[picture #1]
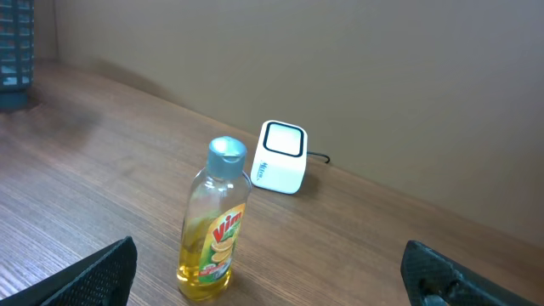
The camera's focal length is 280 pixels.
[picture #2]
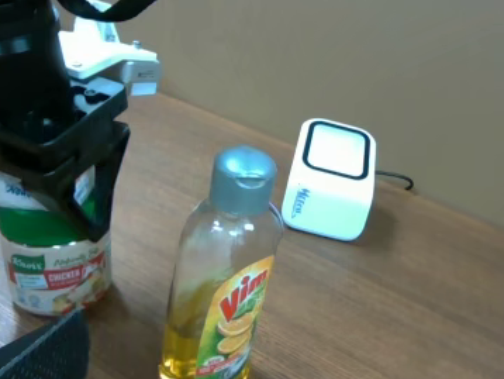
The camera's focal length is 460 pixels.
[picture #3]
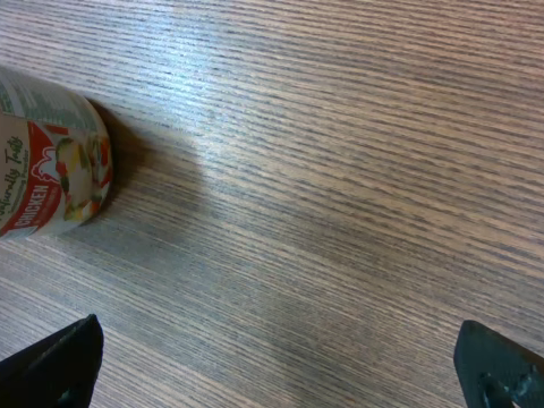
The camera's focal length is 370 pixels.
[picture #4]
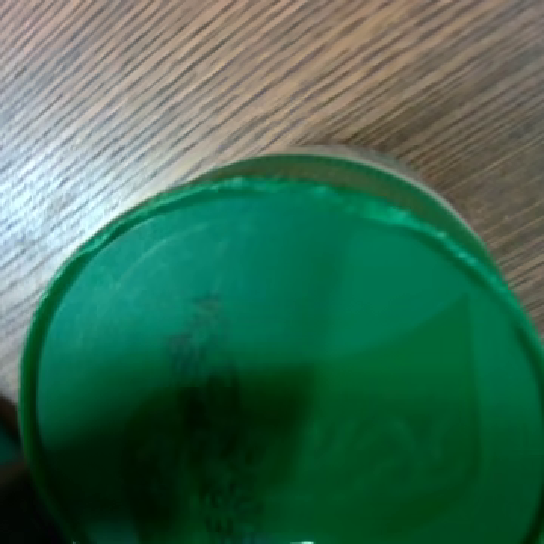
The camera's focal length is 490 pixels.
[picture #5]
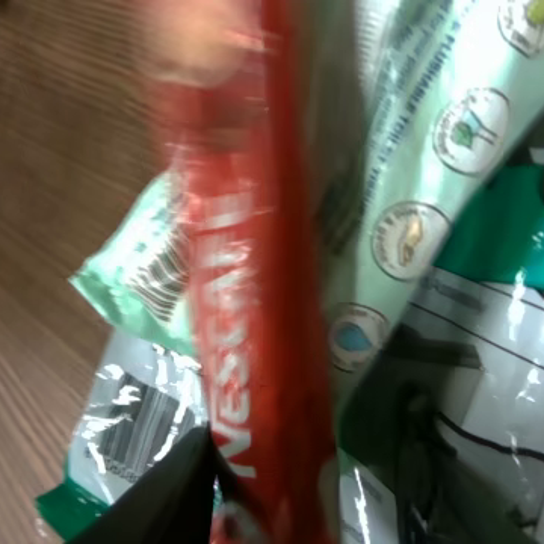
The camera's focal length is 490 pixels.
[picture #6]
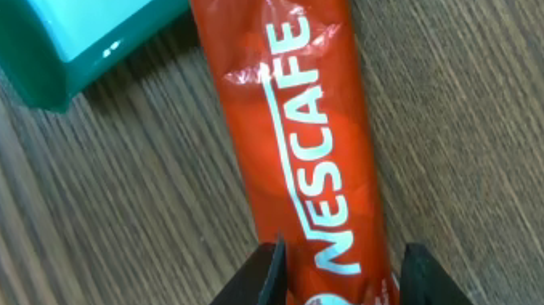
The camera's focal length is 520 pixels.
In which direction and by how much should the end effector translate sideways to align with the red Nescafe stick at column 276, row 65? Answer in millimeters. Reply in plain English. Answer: I need to move sideways to line up with the red Nescafe stick at column 276, row 65, and the move is 11 millimeters to the left.
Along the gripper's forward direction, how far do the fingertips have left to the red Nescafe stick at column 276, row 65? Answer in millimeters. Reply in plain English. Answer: The gripper's remaining advance to be level with the red Nescafe stick at column 276, row 65 is 9 millimeters.
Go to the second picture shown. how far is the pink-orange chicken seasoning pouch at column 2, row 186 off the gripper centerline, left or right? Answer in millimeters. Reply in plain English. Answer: Measured sideways from the fingers, the position of the pink-orange chicken seasoning pouch at column 2, row 186 is 175 millimeters to the left.
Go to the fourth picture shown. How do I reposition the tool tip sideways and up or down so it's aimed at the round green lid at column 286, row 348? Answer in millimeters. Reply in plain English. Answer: To line the gripper up with the round green lid at column 286, row 348, it should move 3 millimeters to the left and 35 millimeters up.
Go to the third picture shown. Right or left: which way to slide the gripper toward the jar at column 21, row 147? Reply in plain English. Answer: Measured against the claw, the jar at column 21, row 147 lies left.
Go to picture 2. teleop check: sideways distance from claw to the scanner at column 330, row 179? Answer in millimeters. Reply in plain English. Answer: Lining my fingers up with the scanner at column 330, row 179 takes a sideways move of 19 millimeters to the right.
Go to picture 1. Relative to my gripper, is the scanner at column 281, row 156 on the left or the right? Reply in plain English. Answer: With respect to the fingers, the scanner at column 281, row 156 is located on the right.
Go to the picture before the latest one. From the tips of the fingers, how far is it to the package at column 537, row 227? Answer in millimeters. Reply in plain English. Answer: The gap from the gripper tips to the package at column 537, row 227 is around 60 millimeters.
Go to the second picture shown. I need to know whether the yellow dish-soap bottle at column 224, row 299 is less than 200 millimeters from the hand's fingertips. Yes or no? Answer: Yes.
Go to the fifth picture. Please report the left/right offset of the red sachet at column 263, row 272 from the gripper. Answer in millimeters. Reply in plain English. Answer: Compared with the fingertips, the red sachet at column 263, row 272 sits off to the side by 6 millimeters to the left.
